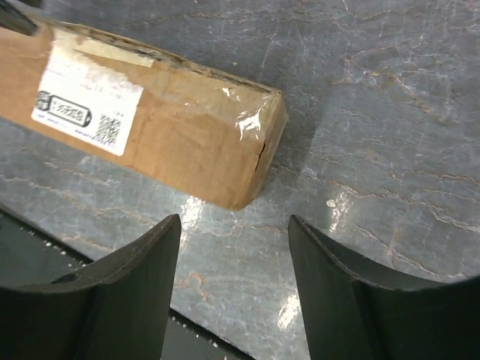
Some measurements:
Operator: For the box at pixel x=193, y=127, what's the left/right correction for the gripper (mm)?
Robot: 24 to the left
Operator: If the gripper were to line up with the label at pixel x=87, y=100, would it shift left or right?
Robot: left
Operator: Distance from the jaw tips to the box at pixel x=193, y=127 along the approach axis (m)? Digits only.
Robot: 0.056
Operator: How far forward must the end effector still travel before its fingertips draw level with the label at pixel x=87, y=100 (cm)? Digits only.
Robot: 8.1
